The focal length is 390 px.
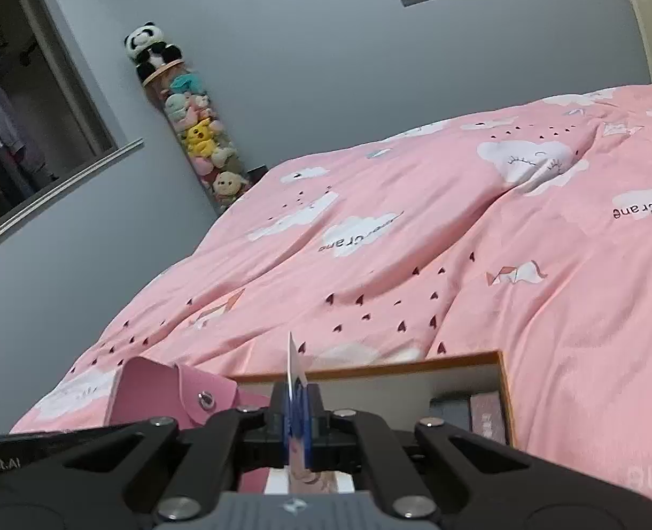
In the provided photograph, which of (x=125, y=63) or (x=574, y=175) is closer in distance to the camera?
(x=574, y=175)

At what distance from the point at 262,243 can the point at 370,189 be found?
24.1cm

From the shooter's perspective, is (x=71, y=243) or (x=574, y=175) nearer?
(x=574, y=175)

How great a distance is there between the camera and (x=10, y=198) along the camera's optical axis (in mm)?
1749

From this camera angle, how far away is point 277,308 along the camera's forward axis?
58.9 cm

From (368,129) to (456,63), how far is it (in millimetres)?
596

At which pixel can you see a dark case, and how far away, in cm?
(465, 411), 28.6 cm

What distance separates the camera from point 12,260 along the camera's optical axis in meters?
1.17

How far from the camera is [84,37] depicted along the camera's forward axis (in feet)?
5.34

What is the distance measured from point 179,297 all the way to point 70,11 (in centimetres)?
200.4

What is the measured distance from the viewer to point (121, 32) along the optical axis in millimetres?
1877

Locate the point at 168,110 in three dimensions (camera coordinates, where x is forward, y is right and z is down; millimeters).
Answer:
(2009, -865, -885)

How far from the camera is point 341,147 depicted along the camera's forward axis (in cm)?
213.0

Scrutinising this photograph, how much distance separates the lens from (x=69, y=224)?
4.758 ft

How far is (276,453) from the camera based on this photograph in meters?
0.09

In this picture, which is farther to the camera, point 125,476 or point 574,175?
point 574,175

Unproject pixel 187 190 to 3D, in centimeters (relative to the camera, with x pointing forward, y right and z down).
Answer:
(220.4, -79.4, -44.1)

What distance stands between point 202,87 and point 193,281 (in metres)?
1.74
